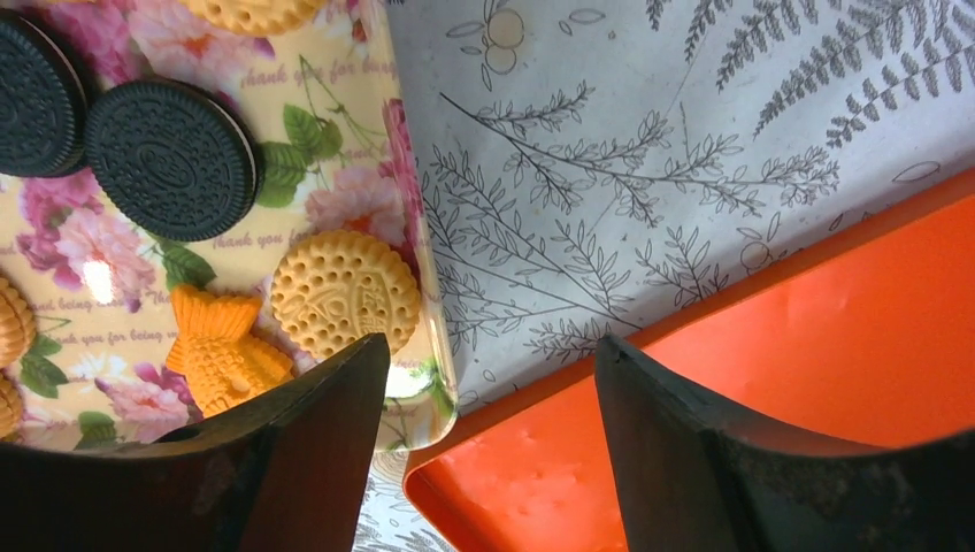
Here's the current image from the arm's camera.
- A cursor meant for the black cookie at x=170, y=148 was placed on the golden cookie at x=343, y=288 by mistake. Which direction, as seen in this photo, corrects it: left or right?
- Left
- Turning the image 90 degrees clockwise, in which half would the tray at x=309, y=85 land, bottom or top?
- Top
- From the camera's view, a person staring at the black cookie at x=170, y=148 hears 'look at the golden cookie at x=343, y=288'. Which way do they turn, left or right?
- Right
